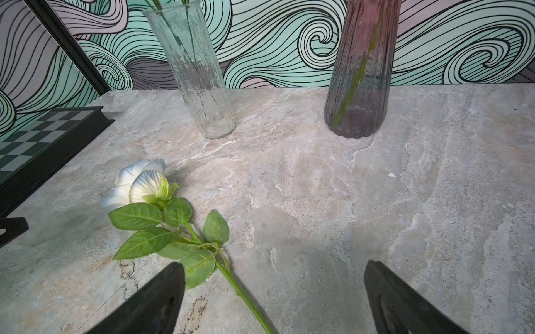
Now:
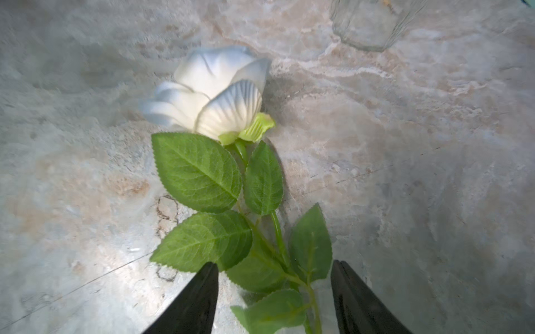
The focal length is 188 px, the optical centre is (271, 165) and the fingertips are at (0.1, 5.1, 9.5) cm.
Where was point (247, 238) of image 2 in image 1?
[169, 235]
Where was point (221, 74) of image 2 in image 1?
[136, 172]
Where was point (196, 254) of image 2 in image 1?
[139, 249]
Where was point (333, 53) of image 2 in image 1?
[207, 146]
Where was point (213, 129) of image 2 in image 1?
[139, 196]
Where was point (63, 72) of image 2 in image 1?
[51, 230]
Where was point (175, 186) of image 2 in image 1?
[122, 226]
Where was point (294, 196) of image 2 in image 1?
[201, 213]
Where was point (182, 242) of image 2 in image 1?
[129, 246]
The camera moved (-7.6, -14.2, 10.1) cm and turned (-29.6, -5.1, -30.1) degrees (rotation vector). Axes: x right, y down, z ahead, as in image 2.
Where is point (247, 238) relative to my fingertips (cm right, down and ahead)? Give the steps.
Match in image 1: (169, 235)
Lens distortion: small
With the camera's turn undone = (169, 235) rotated by (29.6, 5.1, 30.1) degrees = (193, 84)
Shift in y = 84 − 238 = -154 px
Pixels from centre = 84 − 165 = -81 px
Depth = (focal length × move down − pixels from centre × move ahead) ÷ shift = (188 × (-14.2) − (-81) × 10.1) ÷ (-154) = (-2669.6 − (-818.1)) ÷ (-154) = -1851.5 ÷ (-154) = 12.0 cm
Right of the camera ≈ -1.5 cm
Down from the camera ≈ 4.4 cm
Offset = (right, down, depth) − fingertips = (-1.5, 4.4, 12.0) − (0.1, 5.1, 9.5) = (-1.6, -0.7, 2.5) cm
Would the fingertips close on that exact spot? no
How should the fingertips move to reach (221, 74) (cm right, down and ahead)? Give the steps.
Match in image 1: (136, 172)
Lens distortion: small, but non-square pixels can throw off triangulation
Estimated depth ≈ 11.7 cm
Right of the camera ≈ -3.1 cm
Down from the camera ≈ -5.3 cm
Offset = (right, down, depth) − fingertips = (-3.1, -5.3, 11.7) − (0.1, 5.1, 9.5) = (-3.2, -10.4, 2.2) cm
Would the fingertips close on that exact spot? no
